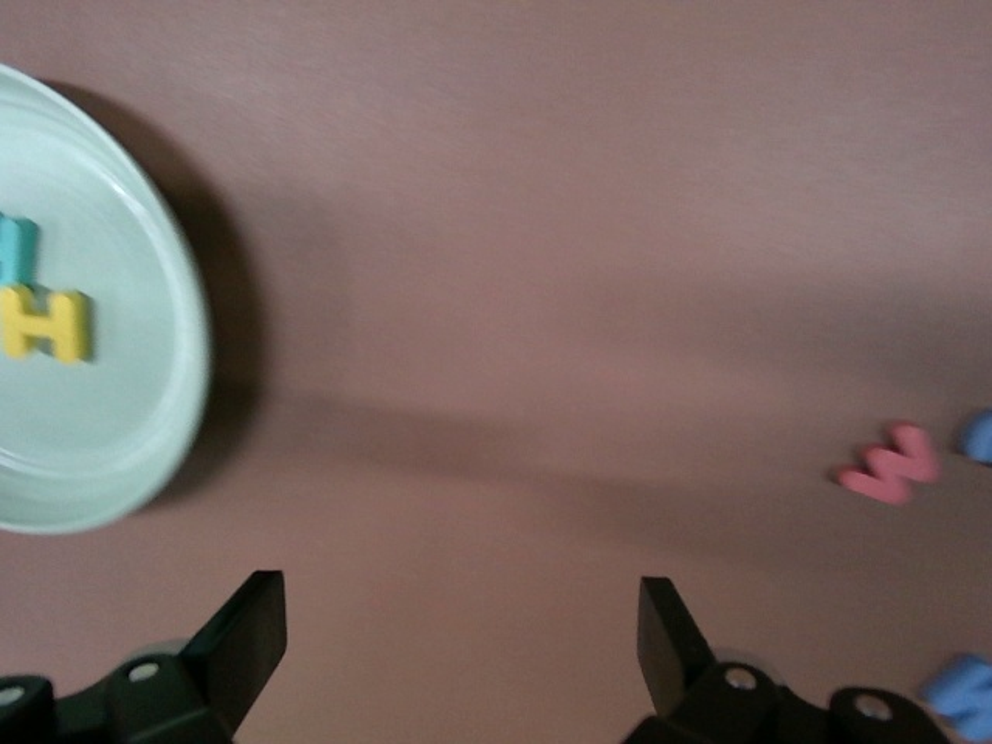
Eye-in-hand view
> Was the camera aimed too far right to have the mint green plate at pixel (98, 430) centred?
Yes
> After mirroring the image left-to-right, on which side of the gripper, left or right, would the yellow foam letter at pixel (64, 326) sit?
Right
